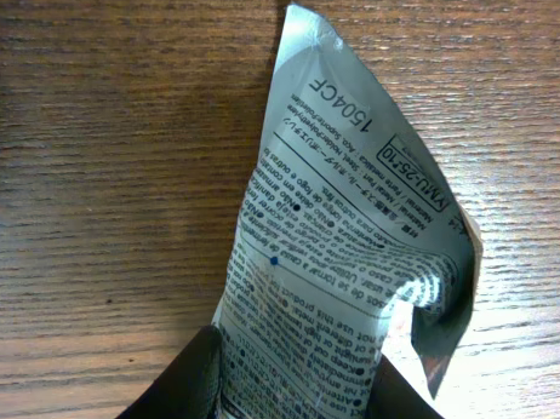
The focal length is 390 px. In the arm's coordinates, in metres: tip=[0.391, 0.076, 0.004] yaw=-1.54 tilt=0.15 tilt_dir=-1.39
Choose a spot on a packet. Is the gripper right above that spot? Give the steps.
Packet: at (355, 241)
Going straight down, the gripper lands at: (273, 313)
Offset right in the image ≈ 0.013 m
Offset up in the image ≈ 0.033 m
Image right, in the arm's axes = (cos(yaw), sin(yaw)) = (cos(-1.54), sin(-1.54)) = (0.031, -1.000)
Image up, in the arm's axes = (-sin(yaw), cos(yaw)) = (1.000, 0.031)
Move = offset right × image right + offset up × image up = 0.013 × (0.031, -1.000) + 0.033 × (1.000, 0.031) = (0.033, -0.012) m
Target = tip + move = (0.391, 0.076) + (0.033, -0.012) = (0.424, 0.064) m
Distance to move = √(0.033² + (-0.012)²) = 0.035 m
Lined up (within 0.02 m)? 0.035 ≥ 0.02, so no
